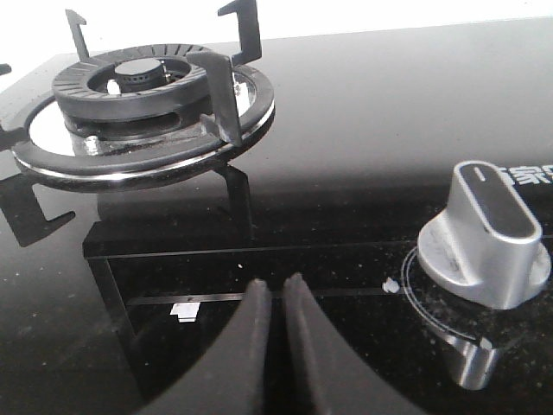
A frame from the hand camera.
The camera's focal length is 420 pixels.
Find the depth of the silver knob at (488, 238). 5.2 inches
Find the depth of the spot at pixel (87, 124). 11.2 inches
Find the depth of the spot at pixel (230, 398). 2.5 inches
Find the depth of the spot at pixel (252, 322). 3.5 inches
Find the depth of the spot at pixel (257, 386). 2.6 inches
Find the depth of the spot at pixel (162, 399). 2.5 inches
